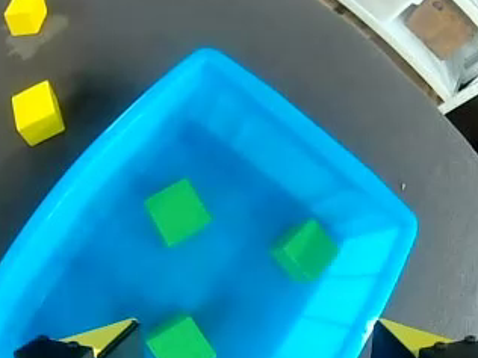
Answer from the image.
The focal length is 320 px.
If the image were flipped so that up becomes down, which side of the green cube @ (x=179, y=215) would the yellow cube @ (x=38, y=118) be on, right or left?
left

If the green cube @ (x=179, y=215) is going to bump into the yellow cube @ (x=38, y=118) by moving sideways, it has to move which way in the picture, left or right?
left

